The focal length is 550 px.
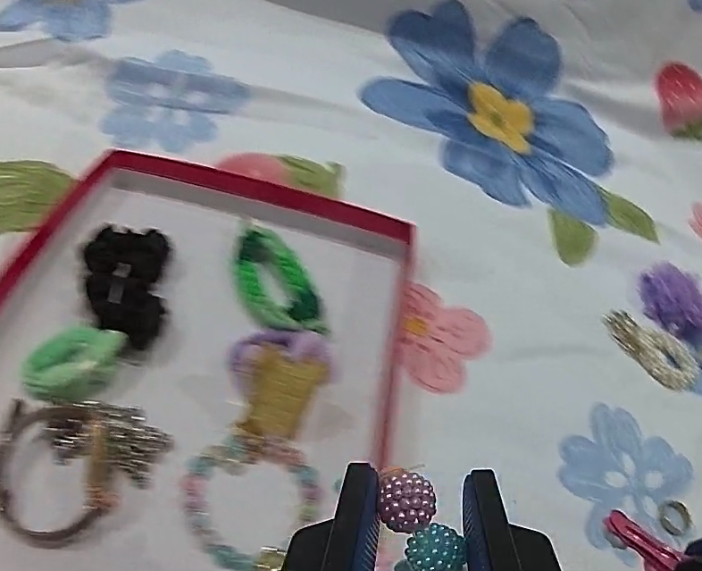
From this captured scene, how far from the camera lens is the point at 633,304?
424 mm

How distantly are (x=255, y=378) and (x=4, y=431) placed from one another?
12.3 cm

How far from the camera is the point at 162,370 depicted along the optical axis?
0.26 metres

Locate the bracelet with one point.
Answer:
(414, 526)

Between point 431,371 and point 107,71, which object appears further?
point 107,71

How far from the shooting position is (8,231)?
0.28 metres

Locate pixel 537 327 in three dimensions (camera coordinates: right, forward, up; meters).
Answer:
(0.124, 0.354, -0.027)

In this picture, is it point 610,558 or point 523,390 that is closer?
point 610,558

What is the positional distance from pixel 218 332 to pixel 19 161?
19.5cm

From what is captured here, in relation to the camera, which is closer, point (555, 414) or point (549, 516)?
point (549, 516)

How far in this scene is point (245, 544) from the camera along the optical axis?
211mm

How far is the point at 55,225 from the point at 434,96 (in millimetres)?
357

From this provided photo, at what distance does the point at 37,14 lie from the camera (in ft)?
1.22

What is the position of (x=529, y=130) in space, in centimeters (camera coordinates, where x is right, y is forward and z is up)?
(17.9, 53.3, 16.3)

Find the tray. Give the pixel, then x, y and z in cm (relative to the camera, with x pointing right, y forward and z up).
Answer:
(387, 330), at (2.1, 31.7, -2.6)

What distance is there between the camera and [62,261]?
288mm

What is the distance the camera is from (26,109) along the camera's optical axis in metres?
0.35

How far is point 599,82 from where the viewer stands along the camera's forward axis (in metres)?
0.57

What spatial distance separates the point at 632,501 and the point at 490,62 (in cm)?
44.8
